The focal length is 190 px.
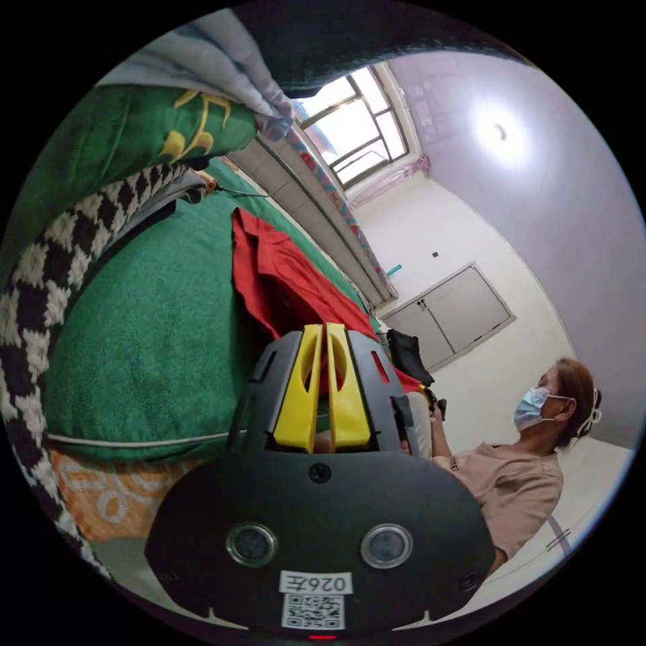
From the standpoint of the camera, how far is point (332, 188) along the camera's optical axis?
1.146 m

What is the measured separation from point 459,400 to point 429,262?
6.929 ft

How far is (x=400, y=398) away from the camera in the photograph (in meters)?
0.076

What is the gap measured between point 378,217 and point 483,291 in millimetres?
2355

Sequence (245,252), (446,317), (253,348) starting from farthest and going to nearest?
(446,317)
(245,252)
(253,348)

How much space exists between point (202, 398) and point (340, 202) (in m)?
1.542

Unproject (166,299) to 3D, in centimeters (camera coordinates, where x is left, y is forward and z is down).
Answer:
(14.2, 13.3, -2.6)

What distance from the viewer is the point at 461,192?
235.7cm

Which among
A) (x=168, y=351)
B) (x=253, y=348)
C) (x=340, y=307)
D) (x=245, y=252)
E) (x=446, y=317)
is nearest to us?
(x=168, y=351)

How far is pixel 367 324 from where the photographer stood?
0.882 meters

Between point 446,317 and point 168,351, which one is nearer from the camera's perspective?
point 168,351

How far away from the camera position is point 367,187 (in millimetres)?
2967

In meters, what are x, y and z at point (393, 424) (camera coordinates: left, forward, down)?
(-0.026, 0.065, 0.037)

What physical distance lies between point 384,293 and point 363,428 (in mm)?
2848

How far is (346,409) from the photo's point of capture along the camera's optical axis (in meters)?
0.072

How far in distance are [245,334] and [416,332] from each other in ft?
9.101

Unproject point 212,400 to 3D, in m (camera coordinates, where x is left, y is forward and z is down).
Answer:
(0.091, 0.130, 0.058)

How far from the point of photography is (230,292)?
21.9cm

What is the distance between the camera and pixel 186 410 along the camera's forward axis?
10.6cm

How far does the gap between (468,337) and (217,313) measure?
9.526 ft

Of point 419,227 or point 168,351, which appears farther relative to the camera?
point 419,227

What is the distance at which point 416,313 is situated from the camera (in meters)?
2.644

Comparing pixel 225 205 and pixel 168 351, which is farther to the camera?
pixel 225 205
